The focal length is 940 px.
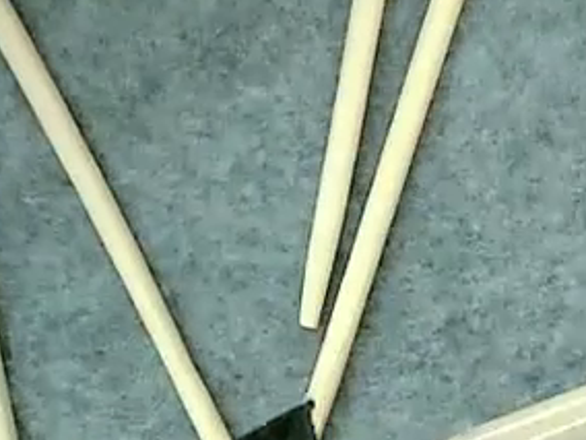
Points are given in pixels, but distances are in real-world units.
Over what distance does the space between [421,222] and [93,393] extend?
74 millimetres

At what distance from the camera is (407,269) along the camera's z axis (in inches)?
6.91

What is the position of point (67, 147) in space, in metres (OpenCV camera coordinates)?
(-0.040, -0.013, 0.169)

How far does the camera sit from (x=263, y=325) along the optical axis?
0.181 m

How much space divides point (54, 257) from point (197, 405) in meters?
0.039

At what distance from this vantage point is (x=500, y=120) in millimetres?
166

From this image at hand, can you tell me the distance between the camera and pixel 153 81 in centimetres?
16.6

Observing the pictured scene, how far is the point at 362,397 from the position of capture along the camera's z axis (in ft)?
0.604

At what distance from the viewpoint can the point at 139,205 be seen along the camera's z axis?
17.4cm

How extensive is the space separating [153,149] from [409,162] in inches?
1.80

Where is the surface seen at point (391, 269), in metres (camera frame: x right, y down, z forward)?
(0.018, 0.009, 0.176)

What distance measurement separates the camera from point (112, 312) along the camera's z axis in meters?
0.182

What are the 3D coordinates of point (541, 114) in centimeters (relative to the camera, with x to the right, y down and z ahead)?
(4.4, -1.9, 16.5)

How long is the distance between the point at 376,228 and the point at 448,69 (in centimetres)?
3.0

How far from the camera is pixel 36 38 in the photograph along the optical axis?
165 millimetres

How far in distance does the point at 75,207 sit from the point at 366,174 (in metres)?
0.054

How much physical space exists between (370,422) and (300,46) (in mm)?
75

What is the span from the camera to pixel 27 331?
0.186 m
